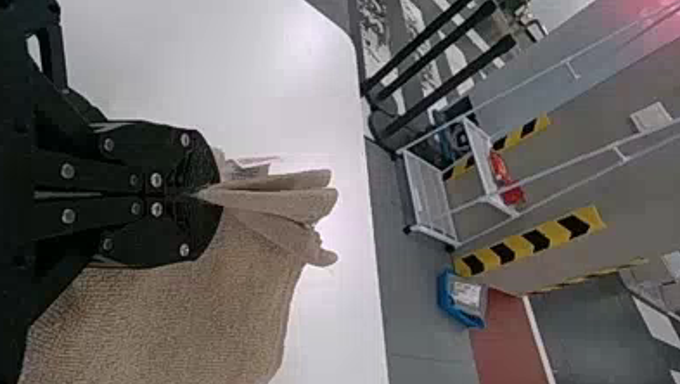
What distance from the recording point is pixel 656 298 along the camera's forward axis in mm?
6082

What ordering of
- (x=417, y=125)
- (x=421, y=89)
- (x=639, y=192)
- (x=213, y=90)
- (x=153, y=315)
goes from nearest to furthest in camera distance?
(x=153, y=315) → (x=213, y=90) → (x=639, y=192) → (x=417, y=125) → (x=421, y=89)

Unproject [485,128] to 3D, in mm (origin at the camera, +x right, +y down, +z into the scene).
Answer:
(939, -408, 2398)

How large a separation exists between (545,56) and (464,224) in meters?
1.143

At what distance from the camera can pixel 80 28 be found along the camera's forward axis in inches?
14.00

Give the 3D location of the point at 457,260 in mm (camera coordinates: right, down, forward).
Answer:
(701, 406, 2216)

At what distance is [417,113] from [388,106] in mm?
362

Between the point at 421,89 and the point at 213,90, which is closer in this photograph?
the point at 213,90

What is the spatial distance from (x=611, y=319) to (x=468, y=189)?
3.139 metres

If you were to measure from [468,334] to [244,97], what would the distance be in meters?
1.970

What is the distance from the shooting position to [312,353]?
0.358m

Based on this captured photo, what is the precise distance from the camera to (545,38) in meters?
2.302

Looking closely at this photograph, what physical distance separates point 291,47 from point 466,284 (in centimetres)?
174.3

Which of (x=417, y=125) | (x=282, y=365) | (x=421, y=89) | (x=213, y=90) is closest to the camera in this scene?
(x=282, y=365)

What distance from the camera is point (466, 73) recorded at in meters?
2.042

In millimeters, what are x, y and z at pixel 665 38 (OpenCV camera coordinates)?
(1589, -748, 1784)

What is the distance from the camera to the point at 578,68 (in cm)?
203.2

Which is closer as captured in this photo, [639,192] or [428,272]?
[639,192]

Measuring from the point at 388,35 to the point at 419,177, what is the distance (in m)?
1.635

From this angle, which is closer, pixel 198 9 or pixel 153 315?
pixel 153 315

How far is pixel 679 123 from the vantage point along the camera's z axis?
1.577 meters

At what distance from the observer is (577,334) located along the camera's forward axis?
311.6 cm

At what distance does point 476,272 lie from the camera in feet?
7.074
